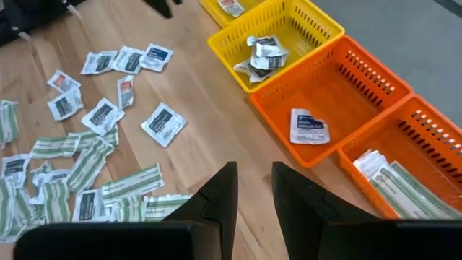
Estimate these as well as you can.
To push the packet near x=307, y=126 off the nearer of the photo's left and right edges, which side of it do I poke, right or left? Left.
Suppose two copies of the packet near x=307, y=126 slid sideways at the same speed in opposite directions. Which way, left or right, is the one that exits the photo first going? Right.
Nudging the orange tray near x=364, y=86 so it sits further from the image's vertical centre line means moving it which way, left or right? Right.
